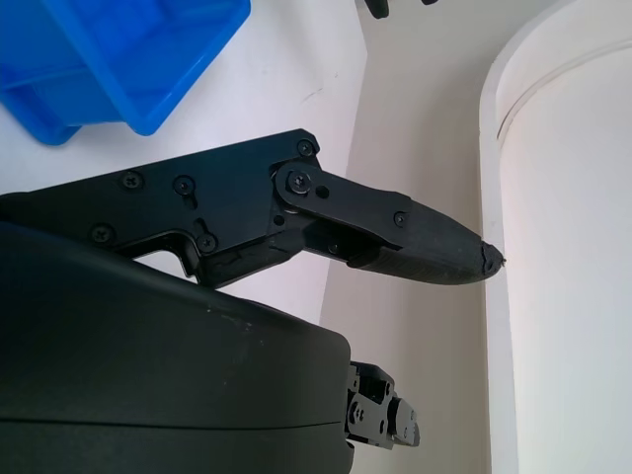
Question: Guess how far the spot at pixel <360, 310> is from the lens. In m, please.
Answer: 0.507 metres from the camera.

Question: Guess how far the spot at pixel <241, 211> is from the lens. In m, please.
Answer: 0.082 metres from the camera.

Question: Guess how far the spot at pixel <67, 222> is from the lens. In m, please.
Answer: 0.067 metres from the camera.

Question: Guess how far the spot at pixel <474, 447> is from the lens. In m, please.
Answer: 0.394 metres from the camera.

Question: Guess how far the spot at pixel <119, 130> is from the lens. In m, please.
Answer: 0.236 metres from the camera.

Question: Guess how far the spot at pixel <598, 64> is from the lens. In m, please.
Answer: 0.591 metres from the camera.

Question: Where along the depth axis is the spot at pixel <474, 378>, counting from the camera (m)?
Answer: That's 0.424 metres.

